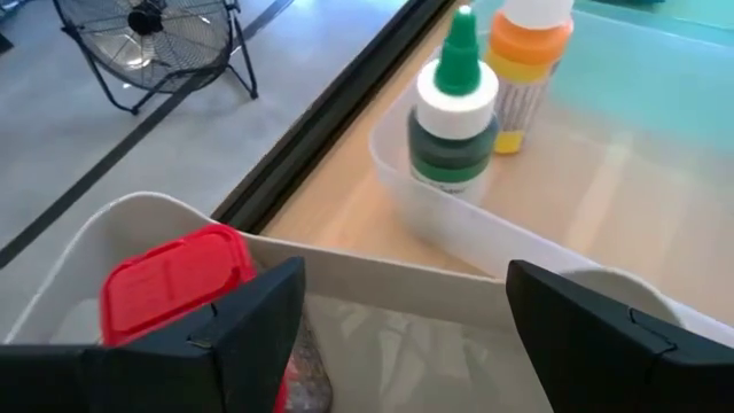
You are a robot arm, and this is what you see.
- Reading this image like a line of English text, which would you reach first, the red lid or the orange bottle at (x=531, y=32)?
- The red lid.
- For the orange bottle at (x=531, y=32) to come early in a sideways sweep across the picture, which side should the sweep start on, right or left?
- Right.
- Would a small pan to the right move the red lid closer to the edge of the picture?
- Yes.
